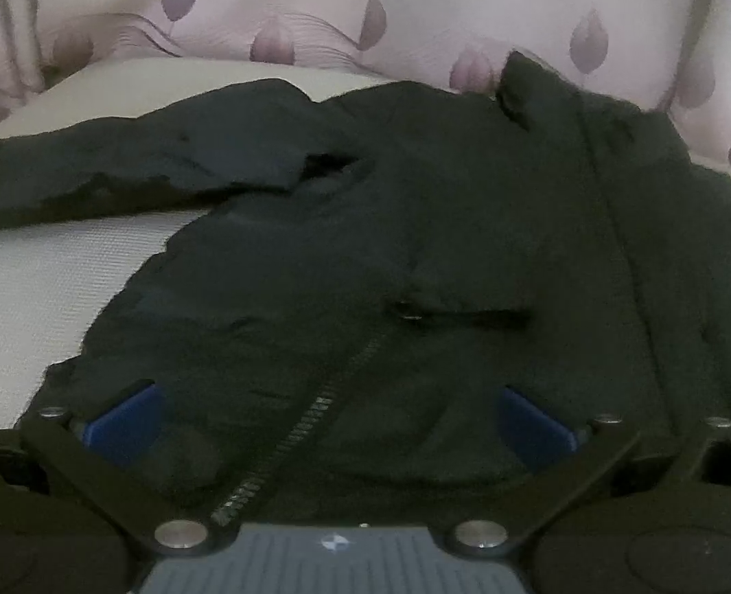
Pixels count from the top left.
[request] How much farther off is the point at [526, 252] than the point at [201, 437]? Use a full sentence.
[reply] The camera's distance to the point at [526, 252] is greater than its distance to the point at [201, 437] by 0.127 m.
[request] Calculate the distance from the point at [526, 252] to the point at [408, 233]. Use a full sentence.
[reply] distance from the point at [526, 252] to the point at [408, 233] is roughly 0.076 m
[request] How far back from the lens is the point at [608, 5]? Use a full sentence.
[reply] From where the picture was taken, the point at [608, 5] is about 0.507 m away.
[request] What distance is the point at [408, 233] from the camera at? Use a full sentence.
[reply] In this image, the depth of the point at [408, 233] is roughly 0.307 m.
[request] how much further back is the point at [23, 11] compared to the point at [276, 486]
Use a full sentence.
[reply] The depth gap between the point at [276, 486] and the farther point at [23, 11] is 0.289 m.
